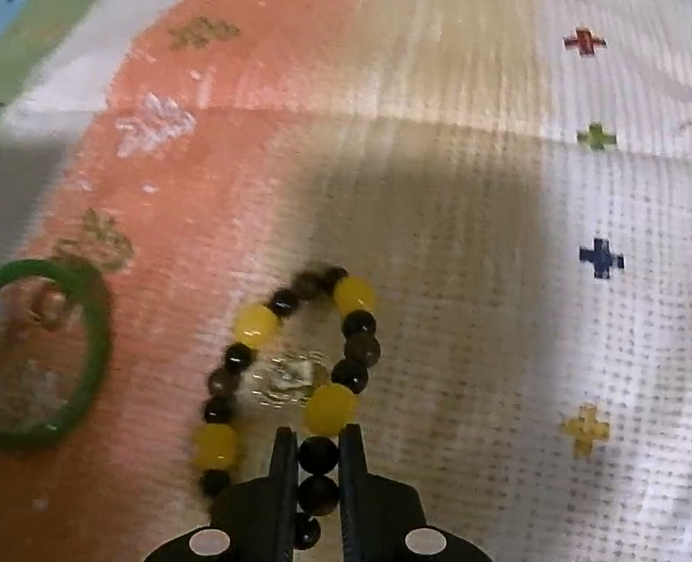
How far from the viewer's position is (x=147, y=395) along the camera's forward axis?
160 mm

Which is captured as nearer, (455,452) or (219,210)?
(455,452)

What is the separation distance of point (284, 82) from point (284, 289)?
0.10m

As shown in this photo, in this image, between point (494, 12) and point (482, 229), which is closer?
point (482, 229)

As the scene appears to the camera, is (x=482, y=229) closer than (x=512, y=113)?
Yes

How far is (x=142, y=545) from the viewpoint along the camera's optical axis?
0.444ft

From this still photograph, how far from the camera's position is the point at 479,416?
143 mm

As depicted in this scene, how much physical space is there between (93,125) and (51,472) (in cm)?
16.8

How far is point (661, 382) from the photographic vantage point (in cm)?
13.6

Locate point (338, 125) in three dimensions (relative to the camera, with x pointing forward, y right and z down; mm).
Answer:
(201, -2, -63)

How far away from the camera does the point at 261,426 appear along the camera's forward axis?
15.0 cm

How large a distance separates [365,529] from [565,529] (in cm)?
8.0

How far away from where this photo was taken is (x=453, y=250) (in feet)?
0.55

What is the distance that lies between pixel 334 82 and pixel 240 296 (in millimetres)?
105

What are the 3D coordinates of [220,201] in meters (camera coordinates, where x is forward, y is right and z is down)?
(0.192, -0.048, -0.031)

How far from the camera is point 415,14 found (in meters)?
0.23

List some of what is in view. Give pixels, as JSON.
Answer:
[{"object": "beaded bracelet", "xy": [257, 325]}]

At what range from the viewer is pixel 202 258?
0.18 metres
